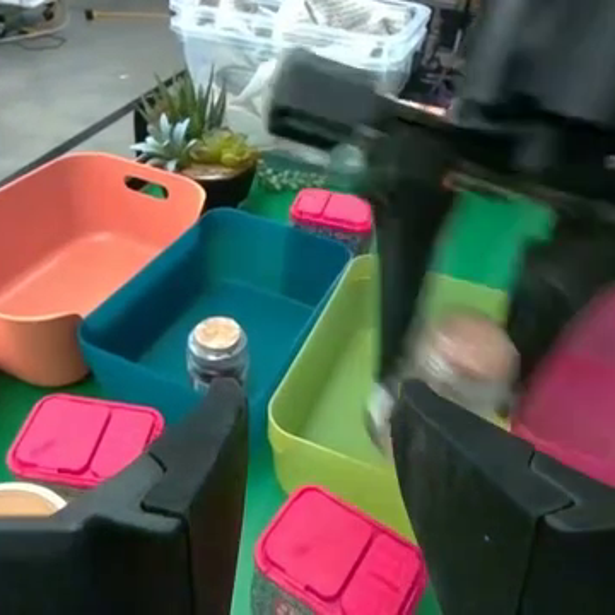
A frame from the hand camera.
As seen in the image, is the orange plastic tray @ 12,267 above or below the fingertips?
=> above
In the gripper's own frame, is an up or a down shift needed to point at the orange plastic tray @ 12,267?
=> down
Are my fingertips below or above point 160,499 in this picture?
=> above
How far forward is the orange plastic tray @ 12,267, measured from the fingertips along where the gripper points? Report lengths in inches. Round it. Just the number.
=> 14
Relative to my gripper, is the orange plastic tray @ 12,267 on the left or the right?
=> left
